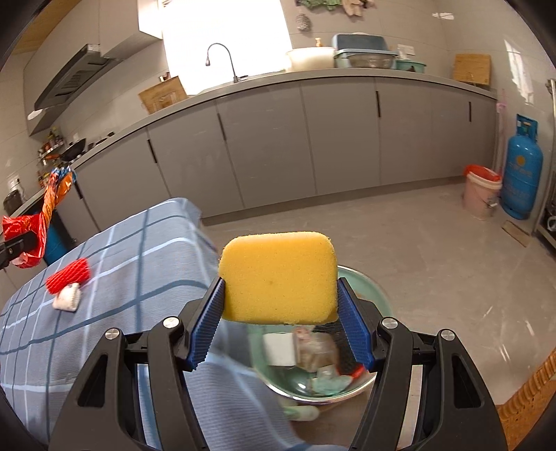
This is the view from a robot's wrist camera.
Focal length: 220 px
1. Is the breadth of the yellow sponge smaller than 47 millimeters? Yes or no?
No
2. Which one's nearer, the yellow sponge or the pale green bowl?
The yellow sponge
